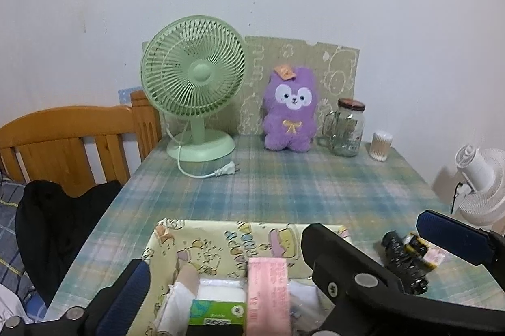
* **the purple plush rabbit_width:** 5in.
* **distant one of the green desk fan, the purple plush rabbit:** The purple plush rabbit.
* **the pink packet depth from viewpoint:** 8in.
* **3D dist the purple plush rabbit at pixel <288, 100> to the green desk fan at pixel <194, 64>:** 10in.
